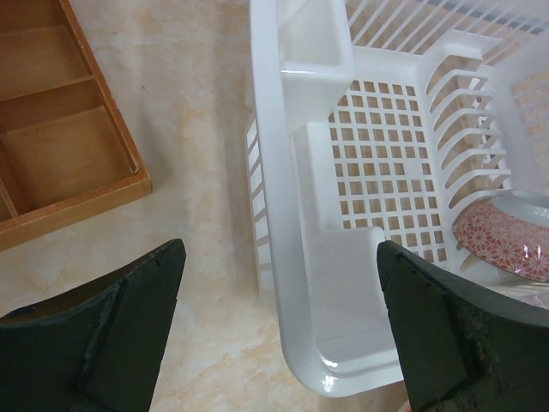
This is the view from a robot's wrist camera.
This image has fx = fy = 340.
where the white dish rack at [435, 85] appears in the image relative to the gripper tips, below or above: above
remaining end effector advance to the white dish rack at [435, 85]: 0.293 m
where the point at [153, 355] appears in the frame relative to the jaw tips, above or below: below
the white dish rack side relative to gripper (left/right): right
